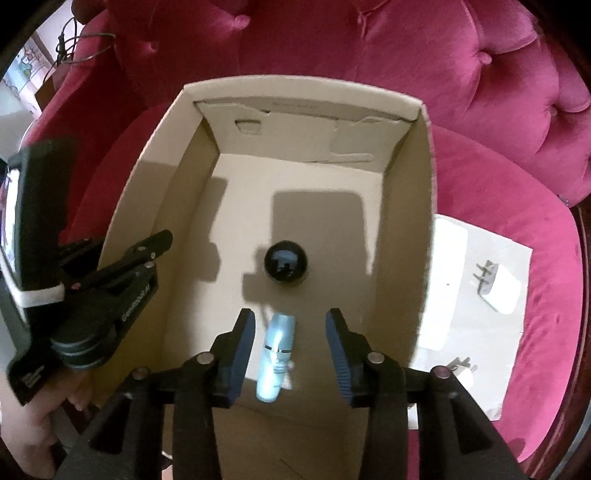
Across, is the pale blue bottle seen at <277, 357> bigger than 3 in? no
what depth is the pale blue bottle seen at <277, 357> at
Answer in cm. 18.6
